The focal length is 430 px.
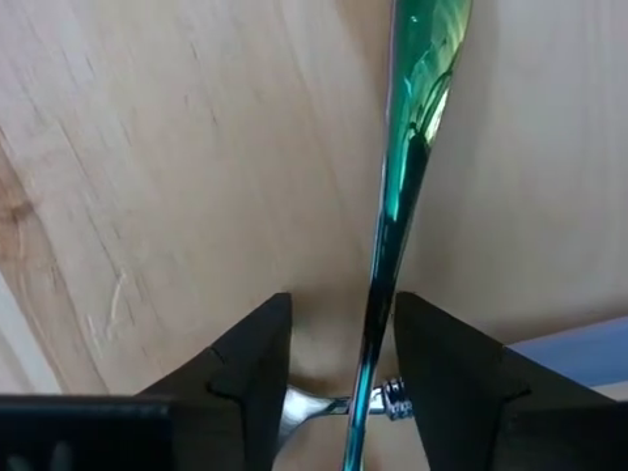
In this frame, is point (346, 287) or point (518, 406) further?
point (346, 287)

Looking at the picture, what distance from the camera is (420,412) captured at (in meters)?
0.087

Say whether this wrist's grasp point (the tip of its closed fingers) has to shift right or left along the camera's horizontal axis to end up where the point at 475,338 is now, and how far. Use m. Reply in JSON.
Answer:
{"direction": "right", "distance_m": 0.021}

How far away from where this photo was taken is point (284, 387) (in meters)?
0.088

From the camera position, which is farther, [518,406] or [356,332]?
[356,332]

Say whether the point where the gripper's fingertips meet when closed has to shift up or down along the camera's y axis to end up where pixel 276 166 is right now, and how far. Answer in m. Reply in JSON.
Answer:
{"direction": "up", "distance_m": 0.036}

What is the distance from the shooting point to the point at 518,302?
108 millimetres

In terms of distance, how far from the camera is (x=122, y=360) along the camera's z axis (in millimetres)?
109

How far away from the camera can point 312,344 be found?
109 mm

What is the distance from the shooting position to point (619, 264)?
0.349ft

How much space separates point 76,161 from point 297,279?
60 millimetres

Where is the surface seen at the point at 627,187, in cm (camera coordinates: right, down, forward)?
(7.6, -1.2, 10.3)

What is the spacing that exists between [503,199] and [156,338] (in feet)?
0.306

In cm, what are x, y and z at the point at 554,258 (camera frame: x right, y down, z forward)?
(6.0, 0.6, 10.6)

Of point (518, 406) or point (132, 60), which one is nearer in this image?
point (518, 406)

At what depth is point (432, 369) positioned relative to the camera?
8.0 cm

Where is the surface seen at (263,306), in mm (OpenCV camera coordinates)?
(-11, 16, 94)

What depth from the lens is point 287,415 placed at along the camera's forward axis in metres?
0.109

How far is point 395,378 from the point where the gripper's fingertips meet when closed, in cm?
2.1

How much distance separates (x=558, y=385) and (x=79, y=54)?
0.113 m

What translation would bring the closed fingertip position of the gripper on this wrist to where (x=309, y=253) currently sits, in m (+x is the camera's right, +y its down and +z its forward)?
(-0.010, -0.016, -0.005)

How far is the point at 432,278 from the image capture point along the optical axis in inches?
4.18

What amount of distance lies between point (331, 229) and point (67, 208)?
6.4 cm

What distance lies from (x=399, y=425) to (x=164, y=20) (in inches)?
4.57

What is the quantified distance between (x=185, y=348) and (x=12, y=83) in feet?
0.244
